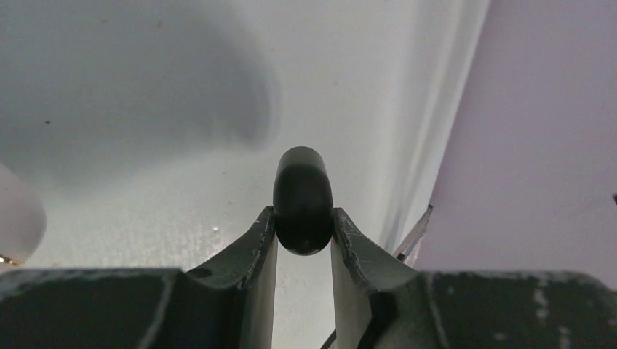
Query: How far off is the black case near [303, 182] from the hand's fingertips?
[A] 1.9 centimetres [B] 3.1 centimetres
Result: B
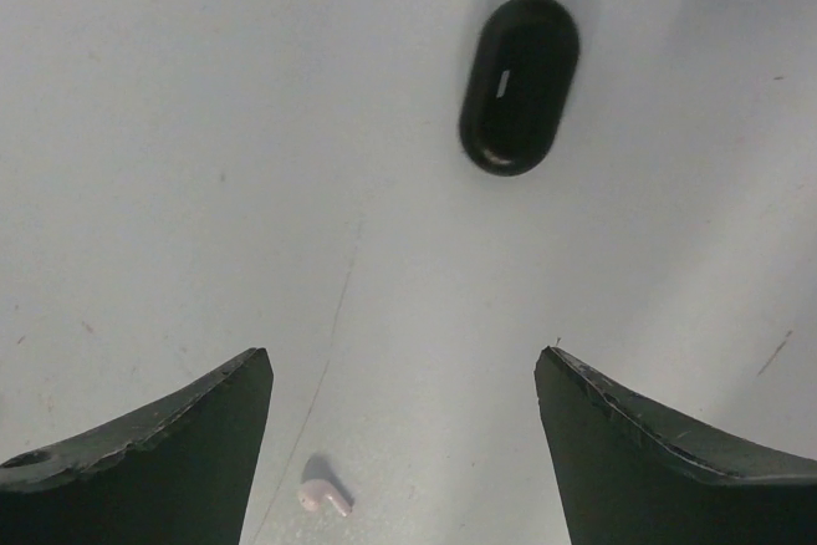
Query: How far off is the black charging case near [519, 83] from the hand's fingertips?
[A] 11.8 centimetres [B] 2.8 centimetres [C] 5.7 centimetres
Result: A
